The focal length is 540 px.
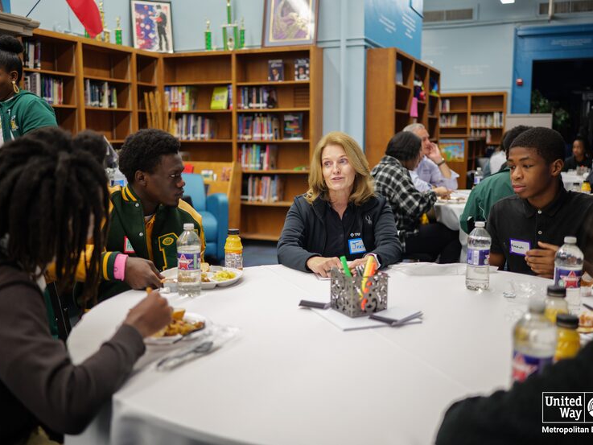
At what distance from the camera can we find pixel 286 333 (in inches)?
57.3

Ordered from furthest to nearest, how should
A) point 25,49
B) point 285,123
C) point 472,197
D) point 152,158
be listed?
point 285,123, point 25,49, point 472,197, point 152,158

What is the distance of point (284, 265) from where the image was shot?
230cm

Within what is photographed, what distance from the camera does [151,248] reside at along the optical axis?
2337mm

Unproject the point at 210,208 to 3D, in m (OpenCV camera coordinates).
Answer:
(-0.88, -0.15, 5.49)

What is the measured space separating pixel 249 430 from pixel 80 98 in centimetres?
590

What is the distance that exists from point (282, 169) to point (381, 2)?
2595mm

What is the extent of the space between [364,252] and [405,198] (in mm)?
1714

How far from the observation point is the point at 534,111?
500 inches

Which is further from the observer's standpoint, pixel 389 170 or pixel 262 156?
pixel 262 156

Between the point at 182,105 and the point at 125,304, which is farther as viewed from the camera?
the point at 182,105

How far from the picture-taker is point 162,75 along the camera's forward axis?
720 cm

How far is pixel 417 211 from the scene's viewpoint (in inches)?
162

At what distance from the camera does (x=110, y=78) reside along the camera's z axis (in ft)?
22.0

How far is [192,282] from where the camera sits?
6.10 feet

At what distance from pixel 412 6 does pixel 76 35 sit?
4997 mm

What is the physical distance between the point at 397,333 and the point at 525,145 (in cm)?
138

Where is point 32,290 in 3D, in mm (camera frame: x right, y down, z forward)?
(-548, 140, 1120)

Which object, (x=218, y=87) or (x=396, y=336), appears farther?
(x=218, y=87)

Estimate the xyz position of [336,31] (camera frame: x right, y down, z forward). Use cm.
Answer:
(50, -236, 668)

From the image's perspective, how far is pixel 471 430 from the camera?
850 millimetres

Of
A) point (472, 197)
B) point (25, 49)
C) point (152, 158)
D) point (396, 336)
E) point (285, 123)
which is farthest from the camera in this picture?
point (285, 123)

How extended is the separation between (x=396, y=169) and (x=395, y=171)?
2 cm
